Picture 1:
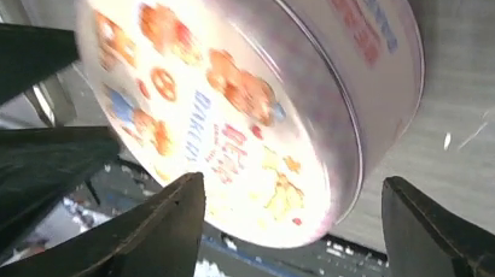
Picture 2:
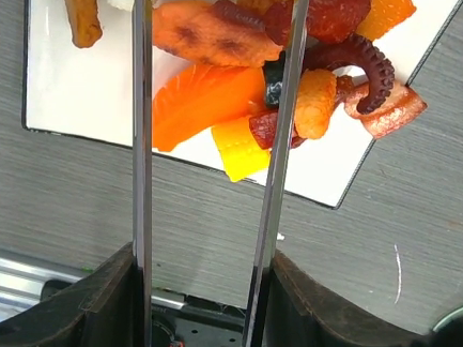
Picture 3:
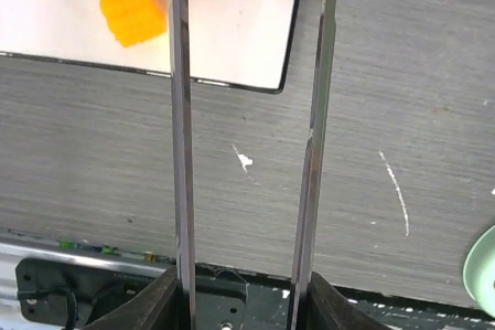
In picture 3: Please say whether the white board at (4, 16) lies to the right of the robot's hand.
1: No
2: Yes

1

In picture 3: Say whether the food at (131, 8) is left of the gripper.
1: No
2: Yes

2

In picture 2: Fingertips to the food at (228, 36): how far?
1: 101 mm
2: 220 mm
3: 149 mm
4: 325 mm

1

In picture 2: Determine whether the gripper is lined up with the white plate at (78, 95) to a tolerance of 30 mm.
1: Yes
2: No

2

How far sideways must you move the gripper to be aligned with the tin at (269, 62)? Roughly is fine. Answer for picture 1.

left by 6 mm

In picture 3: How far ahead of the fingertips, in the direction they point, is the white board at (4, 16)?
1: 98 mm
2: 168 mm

2

